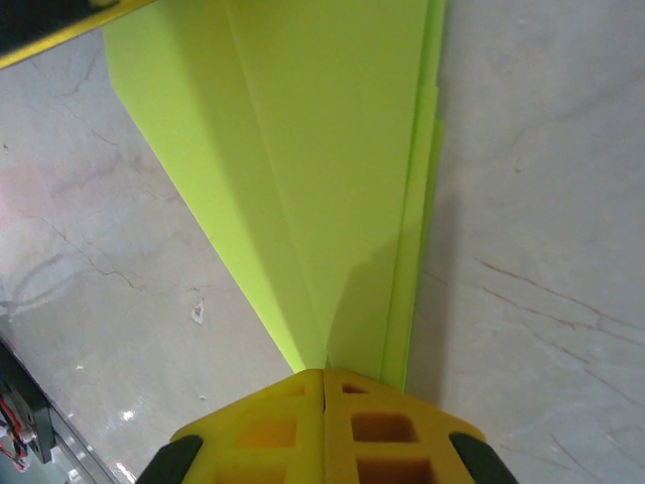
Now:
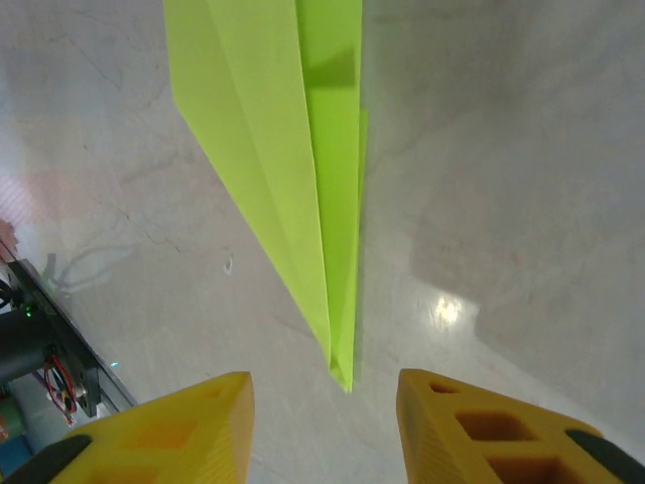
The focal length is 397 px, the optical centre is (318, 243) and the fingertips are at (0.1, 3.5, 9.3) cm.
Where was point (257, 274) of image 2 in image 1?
[240, 327]
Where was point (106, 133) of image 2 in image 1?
[28, 129]
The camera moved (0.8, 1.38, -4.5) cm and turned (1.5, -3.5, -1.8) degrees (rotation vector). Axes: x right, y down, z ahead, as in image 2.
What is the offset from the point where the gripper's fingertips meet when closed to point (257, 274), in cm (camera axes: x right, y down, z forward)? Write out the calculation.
Match in image 1: (240, 327)
Lens distortion: small
Corrected for the turn = (240, 327) rotated by (-1.5, 3.5, 1.8) degrees = (262, 335)
Shift in y = 335 − 274 = 61 px
Pixels from centre = 335 − 243 = 92 px
Depth = (focal length × move down − pixels from centre × move ahead) / shift = (397 × 1.38 − 92 × (-4.5)) / 61 = (547.86 − (-414)) / 61 = 961.86 / 61 = 15.8 cm
Right of the camera = (x − centre x) × depth / focal length = (257 − 318) × 15.8 / 397 = -2.4 cm
Down from the camera = (y − centre y) × depth / focal length = (274 − 243) × 15.8 / 397 = 1.2 cm
From the fingertips = (right, down, depth) − fingertips = (-2.4, 1.2, 15.8) − (0.1, 3.5, 9.3) = (-2.5, -2.3, 6.5) cm
Is that point where the fingertips would close? no
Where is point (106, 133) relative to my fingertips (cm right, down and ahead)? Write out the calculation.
Match in image 1: (28, 129)
Lens distortion: small
Corrected for the turn = (28, 129) rotated by (-1.5, 3.5, 1.8) degrees = (69, 136)
Shift in x = 69 − 106 = -37 px
Pixels from centre = 69 − 318 = -249 px
Depth = (focal length × move right − pixels from centre × move ahead) / shift = (397 × 0.8 − (-249) × (-4.5)) / (-37) = (317.6 − 1120.5) / (-37) = -802.9 / (-37) = 21.7 cm
Right of the camera = (x − centre x) × depth / focal length = (106 − 318) × 21.7 / 397 = -11.6 cm
Down from the camera = (y − centre y) × depth / focal length = (133 − 243) × 21.7 / 397 = -6.0 cm
From the fingertips = (right, down, depth) − fingertips = (-11.6, -6.0, 21.7) − (0.1, 3.5, 9.3) = (-11.7, -9.5, 12.4) cm
Is that point where the fingertips would close? no
